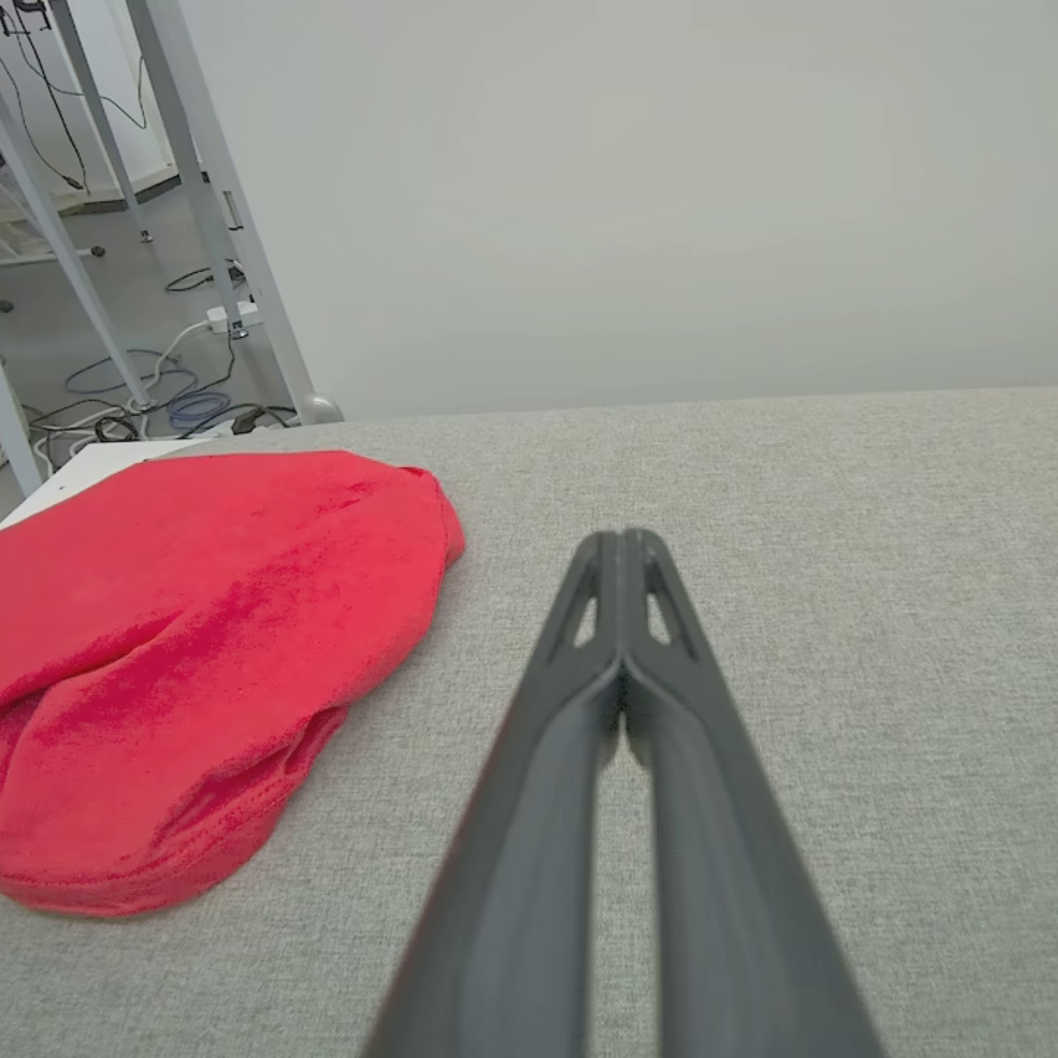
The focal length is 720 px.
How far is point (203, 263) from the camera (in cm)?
204.5
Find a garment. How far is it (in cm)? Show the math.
Position in the image: (156, 637)
Endpoints: (47, 908), (237, 454)
Apparent span = √((237 - 47)² + (908 - 454)²) = 492 px
Actual span ≈ 19.3 cm
Depth = focal length · actual span / apparent span = 720 · 19.3 / 492 = 28.2 cm
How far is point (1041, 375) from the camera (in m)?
0.651
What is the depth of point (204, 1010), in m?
0.203
